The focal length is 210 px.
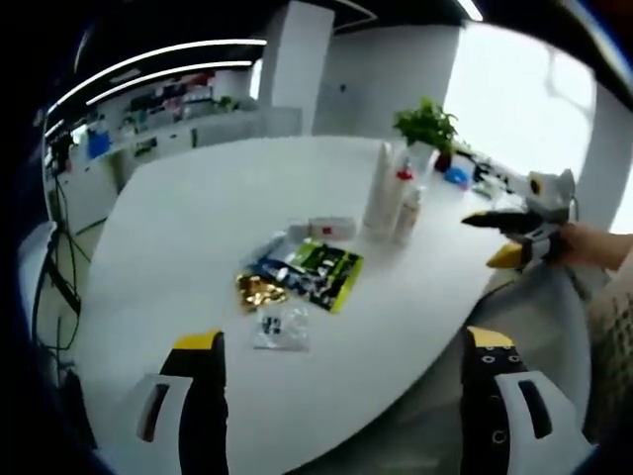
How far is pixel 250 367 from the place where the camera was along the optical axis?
183 mm

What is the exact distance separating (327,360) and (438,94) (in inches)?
105.95

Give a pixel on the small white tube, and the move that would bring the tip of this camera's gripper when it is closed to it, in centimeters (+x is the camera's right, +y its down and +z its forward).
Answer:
[331, 228], offset (-0.6, -7.8, 24.5)

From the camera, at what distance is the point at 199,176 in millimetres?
529

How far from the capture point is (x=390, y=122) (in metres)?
2.393

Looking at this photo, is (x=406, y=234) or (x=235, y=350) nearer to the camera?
(x=235, y=350)

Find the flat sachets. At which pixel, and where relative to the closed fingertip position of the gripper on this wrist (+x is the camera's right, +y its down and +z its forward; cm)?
[319, 271], offset (-2.2, -0.9, 18.4)

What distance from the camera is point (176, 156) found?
68.9cm

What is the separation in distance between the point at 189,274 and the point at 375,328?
0.279 m

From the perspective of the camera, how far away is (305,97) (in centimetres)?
230.4

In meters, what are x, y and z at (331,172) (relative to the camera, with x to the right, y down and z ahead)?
(-0.016, -0.231, 0.659)

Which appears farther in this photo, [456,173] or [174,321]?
[456,173]

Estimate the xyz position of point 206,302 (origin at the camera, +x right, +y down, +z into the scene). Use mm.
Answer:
(-174, 78, 233)

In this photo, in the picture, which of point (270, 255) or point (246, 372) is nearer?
point (246, 372)

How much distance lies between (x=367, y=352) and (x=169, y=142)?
233.6 cm

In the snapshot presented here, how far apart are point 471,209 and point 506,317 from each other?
52.8cm

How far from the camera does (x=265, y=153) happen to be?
0.749 meters

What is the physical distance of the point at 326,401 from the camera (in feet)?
0.556

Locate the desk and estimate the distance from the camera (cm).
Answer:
(198, 218), 36.8 cm

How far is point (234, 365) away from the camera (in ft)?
0.590
